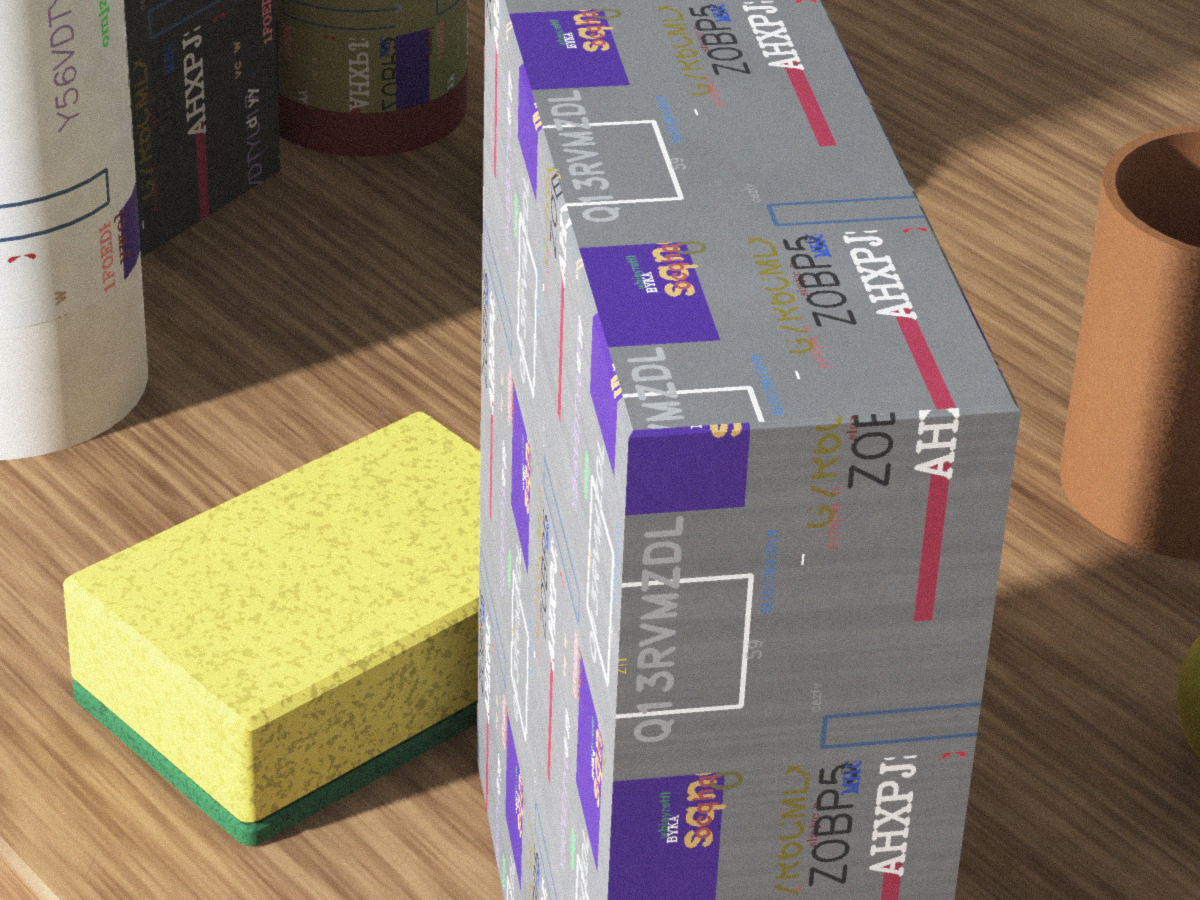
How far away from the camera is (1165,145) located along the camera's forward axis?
756 mm

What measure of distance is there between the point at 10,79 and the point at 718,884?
0.315 m

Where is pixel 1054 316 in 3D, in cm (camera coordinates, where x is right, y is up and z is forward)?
(12.8, 3.8, 84.8)

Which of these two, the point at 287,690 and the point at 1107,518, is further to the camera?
the point at 1107,518

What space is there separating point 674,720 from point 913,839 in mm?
51

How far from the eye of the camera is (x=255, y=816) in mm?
655

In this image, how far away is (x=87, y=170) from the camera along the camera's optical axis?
743 mm

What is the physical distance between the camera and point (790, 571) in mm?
460

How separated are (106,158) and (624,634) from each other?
32.9cm

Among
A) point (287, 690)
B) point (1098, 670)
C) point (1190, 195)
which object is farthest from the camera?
point (1190, 195)

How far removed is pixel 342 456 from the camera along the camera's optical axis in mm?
720

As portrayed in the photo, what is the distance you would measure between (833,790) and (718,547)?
0.184ft

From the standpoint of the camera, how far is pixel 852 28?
988 millimetres

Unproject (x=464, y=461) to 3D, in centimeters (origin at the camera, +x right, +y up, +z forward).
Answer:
(-3.2, -0.3, 72.0)

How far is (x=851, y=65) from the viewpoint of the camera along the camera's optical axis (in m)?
0.535

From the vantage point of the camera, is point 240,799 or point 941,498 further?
point 240,799

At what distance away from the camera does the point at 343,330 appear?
0.831 m

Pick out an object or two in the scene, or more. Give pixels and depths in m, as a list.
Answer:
- sponge (294, 630): 0.666 m
